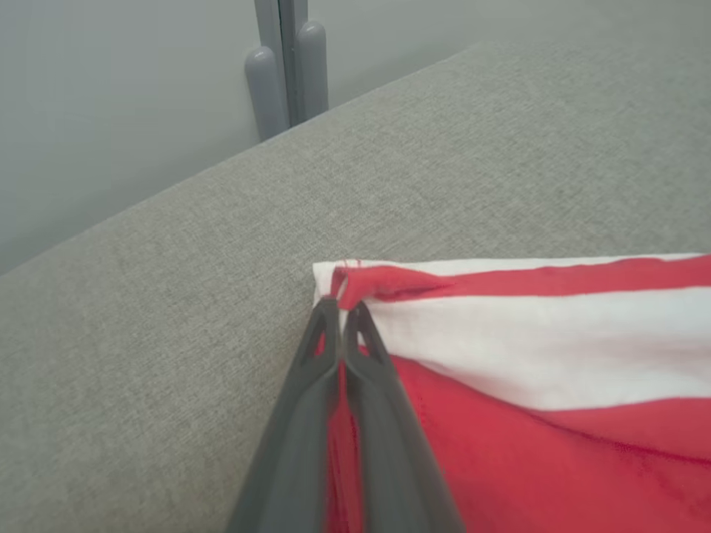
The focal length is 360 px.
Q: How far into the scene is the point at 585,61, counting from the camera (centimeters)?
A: Around 23.8 centimeters.
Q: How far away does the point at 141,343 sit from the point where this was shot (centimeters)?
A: Around 11.9 centimeters.
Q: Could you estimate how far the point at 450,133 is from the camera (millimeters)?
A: Around 186 millimeters.
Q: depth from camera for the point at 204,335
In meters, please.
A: Around 0.122 meters.
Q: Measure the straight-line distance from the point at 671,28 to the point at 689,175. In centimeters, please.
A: Around 19.0 centimeters.
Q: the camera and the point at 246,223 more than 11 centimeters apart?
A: Yes.
